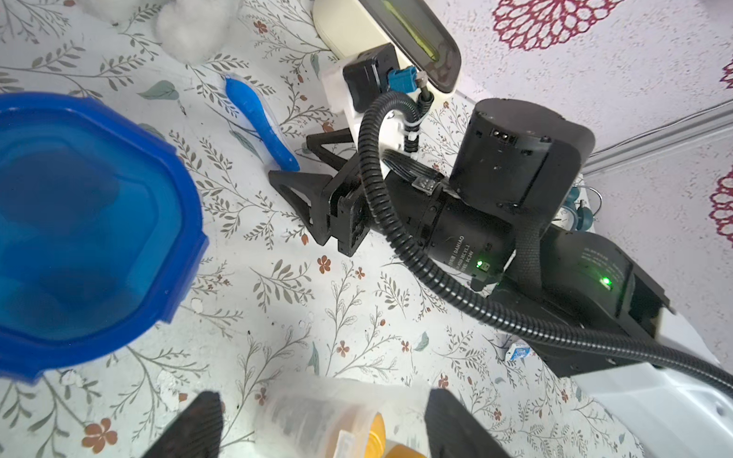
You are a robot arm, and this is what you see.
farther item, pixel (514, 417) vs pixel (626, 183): Pixel (626, 183)
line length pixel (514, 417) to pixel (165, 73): 0.532m
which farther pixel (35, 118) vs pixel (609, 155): Pixel (609, 155)
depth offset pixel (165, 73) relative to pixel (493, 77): -0.331m
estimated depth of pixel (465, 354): 0.399m
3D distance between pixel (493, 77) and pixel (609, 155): 0.403m
